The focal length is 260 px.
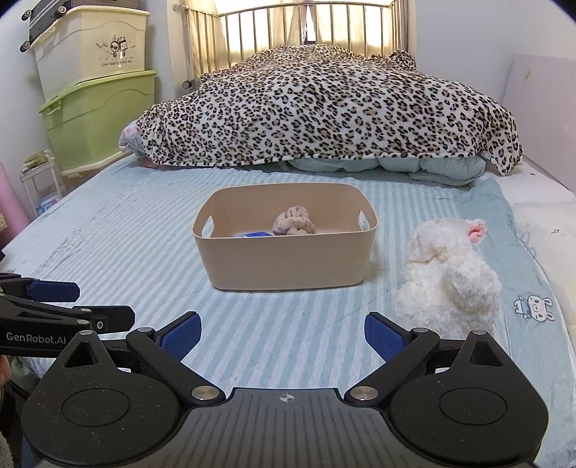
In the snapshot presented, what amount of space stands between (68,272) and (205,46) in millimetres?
1861

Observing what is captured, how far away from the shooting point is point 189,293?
0.442 m

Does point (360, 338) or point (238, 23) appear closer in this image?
point (360, 338)

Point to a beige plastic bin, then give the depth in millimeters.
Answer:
[288,259], 392 millimeters

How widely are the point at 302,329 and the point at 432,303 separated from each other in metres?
0.186

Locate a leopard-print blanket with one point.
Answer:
(324,112)

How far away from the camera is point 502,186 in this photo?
0.620 meters

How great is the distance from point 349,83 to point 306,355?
769 mm

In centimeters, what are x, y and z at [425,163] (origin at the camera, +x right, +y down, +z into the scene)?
(44.1, -28.5, 74.6)

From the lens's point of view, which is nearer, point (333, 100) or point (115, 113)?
point (333, 100)

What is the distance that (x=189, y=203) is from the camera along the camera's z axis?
71.1 cm

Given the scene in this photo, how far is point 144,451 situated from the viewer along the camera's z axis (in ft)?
0.116

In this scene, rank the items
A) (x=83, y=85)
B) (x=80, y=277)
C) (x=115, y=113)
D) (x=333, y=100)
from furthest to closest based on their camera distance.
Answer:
(x=115, y=113) > (x=83, y=85) > (x=333, y=100) > (x=80, y=277)

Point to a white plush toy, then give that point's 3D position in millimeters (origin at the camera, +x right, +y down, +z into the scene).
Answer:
[446,274], at (199, 26, 294)

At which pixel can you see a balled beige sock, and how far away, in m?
(293, 225), 0.501 m

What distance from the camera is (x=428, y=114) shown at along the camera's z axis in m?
0.634

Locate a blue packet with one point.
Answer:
[256,234]

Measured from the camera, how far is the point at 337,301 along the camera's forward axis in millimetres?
414

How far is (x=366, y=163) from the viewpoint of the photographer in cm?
82.7

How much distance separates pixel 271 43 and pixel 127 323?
7.116 ft

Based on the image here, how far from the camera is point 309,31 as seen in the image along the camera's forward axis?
4.900 feet

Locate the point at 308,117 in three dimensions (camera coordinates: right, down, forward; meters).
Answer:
(0.065, -0.405, 0.735)
